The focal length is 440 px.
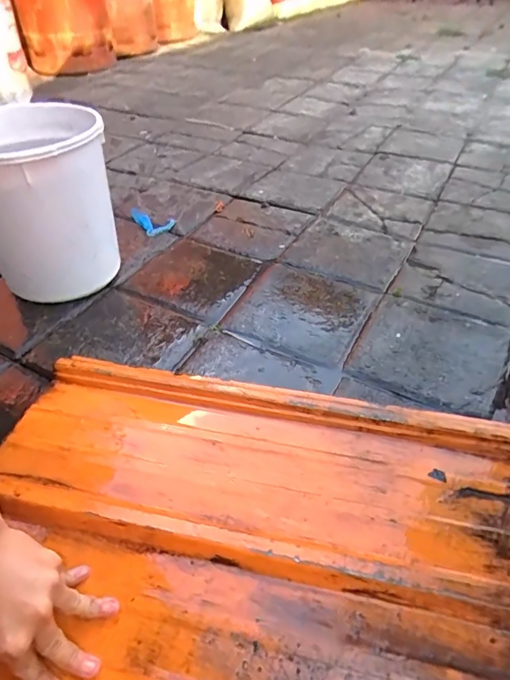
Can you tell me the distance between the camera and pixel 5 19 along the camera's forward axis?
5.298 ft

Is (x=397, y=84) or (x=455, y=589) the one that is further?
(x=397, y=84)

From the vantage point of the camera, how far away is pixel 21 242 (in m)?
0.656

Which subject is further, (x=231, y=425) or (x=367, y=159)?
(x=367, y=159)

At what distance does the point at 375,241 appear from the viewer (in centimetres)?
91.7

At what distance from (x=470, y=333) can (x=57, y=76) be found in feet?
7.620

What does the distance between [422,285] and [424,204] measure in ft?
1.243

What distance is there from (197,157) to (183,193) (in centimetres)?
31.2

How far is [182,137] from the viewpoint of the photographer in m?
1.467

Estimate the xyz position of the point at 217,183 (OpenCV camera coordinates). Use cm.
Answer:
(-9.5, -39.3, 111.9)

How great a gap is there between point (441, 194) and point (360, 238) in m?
0.343

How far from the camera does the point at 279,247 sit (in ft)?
2.911

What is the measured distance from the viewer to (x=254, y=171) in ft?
4.071

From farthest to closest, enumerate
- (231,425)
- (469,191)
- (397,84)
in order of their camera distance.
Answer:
(397,84) → (469,191) → (231,425)

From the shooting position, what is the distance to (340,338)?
2.239 ft

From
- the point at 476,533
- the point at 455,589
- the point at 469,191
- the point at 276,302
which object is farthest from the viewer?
the point at 469,191

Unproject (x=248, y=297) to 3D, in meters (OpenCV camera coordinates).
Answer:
(-0.012, -0.072, 0.762)

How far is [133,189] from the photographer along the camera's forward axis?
3.766 ft

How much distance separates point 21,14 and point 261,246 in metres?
2.086

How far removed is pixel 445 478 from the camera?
486 millimetres

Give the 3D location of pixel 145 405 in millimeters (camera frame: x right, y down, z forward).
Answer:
(-143, 86, 563)

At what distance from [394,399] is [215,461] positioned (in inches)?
10.17

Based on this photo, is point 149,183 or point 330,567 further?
point 149,183
